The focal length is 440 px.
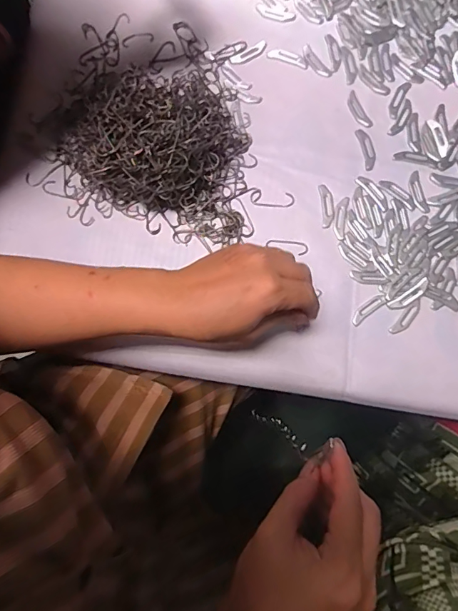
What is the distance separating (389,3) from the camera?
47.7 centimetres

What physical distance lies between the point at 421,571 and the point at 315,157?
36.3 cm

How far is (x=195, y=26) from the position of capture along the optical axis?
1.573 feet

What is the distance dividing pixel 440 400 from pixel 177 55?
43.9 cm

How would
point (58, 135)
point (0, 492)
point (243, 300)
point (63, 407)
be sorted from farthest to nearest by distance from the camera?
point (58, 135) > point (63, 407) > point (243, 300) > point (0, 492)

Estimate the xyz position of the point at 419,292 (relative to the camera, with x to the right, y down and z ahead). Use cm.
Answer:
(18.2, -1.3, 41.9)

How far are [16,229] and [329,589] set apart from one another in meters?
0.402

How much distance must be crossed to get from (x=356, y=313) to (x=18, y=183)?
361mm

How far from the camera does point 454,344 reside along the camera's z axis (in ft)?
1.354

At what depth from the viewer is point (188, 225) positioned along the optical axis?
1.434ft

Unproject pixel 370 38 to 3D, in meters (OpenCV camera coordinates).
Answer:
(0.152, -0.287, 0.472)

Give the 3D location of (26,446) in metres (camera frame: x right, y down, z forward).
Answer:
(-0.121, 0.084, 0.262)

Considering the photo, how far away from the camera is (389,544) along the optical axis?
1.032 feet

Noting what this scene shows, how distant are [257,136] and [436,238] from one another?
0.205 m

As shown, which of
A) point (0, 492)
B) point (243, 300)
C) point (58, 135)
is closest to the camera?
point (0, 492)

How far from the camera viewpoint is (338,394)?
411 mm

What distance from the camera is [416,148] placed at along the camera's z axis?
17.62 inches

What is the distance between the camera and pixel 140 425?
0.392m

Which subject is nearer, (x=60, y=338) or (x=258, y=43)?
(x=60, y=338)

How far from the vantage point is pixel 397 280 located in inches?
16.55

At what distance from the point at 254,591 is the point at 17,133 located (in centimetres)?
45.0

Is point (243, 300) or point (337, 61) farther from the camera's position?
point (337, 61)

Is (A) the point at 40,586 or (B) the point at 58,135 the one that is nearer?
(A) the point at 40,586
